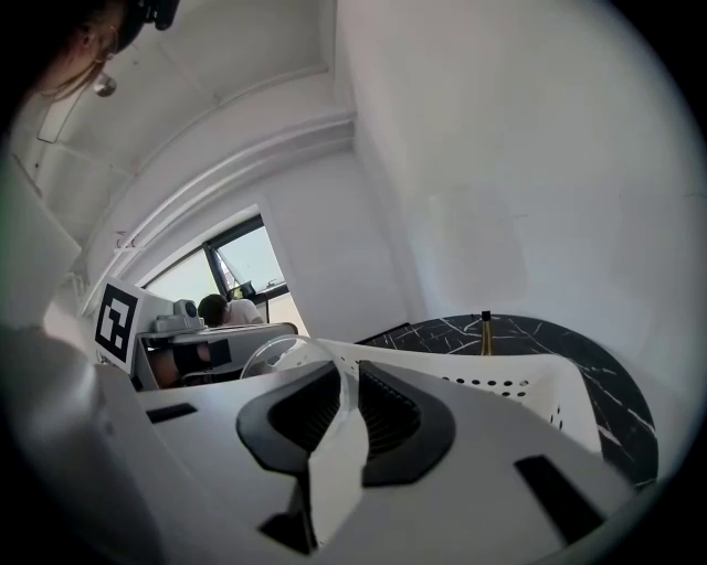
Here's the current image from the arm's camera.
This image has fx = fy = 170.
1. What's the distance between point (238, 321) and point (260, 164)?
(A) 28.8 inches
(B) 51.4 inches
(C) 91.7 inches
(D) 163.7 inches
(B) 51.4 inches
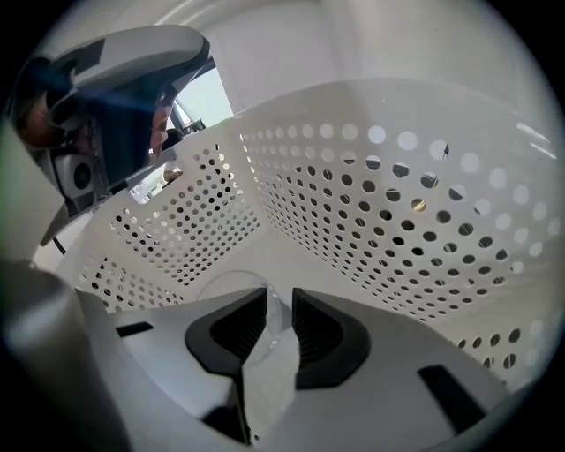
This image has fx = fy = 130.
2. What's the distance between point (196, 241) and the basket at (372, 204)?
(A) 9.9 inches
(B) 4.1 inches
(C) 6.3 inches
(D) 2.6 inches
(A) 9.9 inches
